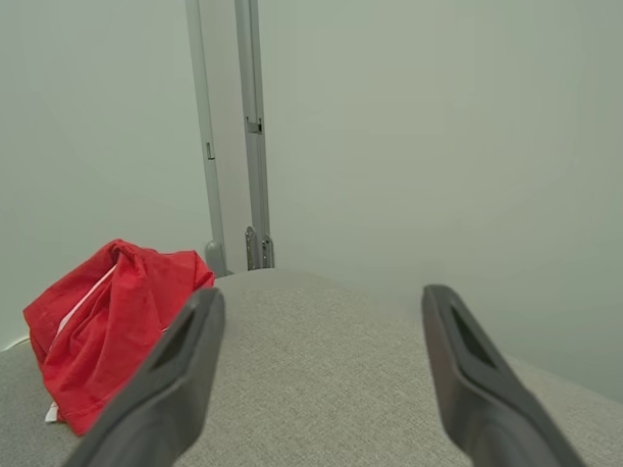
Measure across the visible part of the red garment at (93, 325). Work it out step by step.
True span ≈ 12.8 cm
Endpoints: (44, 382), (157, 252)
Span in pixels = √((157 - 44)² + (382 - 252)²) = 172 px
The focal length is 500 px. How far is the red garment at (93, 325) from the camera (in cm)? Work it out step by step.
Depth = focal length × true span / span in pixels = 500 × 12.8 / 172 = 37.2 cm
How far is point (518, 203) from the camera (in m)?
0.66
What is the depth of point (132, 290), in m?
0.38
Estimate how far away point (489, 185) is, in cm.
67.5
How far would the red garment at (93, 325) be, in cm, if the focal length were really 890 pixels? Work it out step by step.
Depth = focal length × true span / span in pixels = 890 × 12.8 / 172 = 66.2 cm
